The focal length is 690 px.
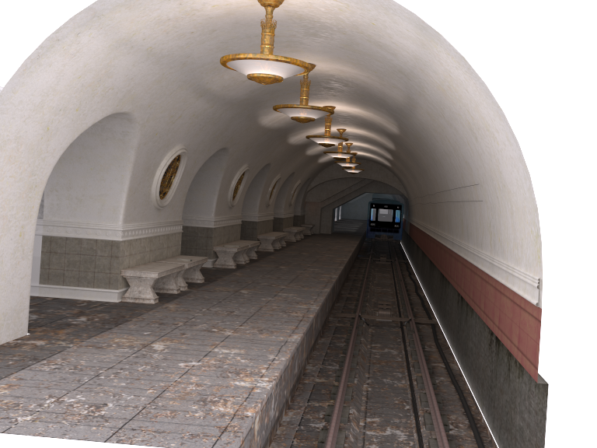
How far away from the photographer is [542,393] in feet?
20.9

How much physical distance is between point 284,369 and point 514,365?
101 inches

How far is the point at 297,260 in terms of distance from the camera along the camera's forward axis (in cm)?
2024

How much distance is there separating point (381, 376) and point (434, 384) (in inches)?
53.9

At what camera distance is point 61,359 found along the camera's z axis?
7.34 meters

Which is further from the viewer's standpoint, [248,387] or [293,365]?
[293,365]

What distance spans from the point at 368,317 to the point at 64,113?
10.2 meters

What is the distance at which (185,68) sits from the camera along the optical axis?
9649 millimetres

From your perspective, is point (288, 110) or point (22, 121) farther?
point (288, 110)

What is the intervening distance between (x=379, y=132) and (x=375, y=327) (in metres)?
5.53

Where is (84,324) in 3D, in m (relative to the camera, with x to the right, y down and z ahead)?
(-2.79, 1.31, 9.22)

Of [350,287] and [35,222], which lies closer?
[35,222]

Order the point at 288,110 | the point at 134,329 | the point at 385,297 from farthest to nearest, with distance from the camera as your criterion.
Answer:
the point at 385,297 > the point at 288,110 > the point at 134,329

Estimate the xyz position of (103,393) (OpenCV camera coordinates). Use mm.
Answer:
(-1704, 1488, 6218)

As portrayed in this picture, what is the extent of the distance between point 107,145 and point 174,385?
5229mm

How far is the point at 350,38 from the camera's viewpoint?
869cm

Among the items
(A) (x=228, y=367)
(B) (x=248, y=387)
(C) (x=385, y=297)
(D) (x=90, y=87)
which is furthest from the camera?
(C) (x=385, y=297)

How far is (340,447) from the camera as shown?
7.92 metres

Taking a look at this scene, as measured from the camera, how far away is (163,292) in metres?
12.4

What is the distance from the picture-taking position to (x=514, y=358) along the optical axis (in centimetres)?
774

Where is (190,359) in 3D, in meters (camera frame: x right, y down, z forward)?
(-1.17, 1.47, 7.62)

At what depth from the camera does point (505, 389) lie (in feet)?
26.7

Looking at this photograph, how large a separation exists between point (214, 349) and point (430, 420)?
9.87ft
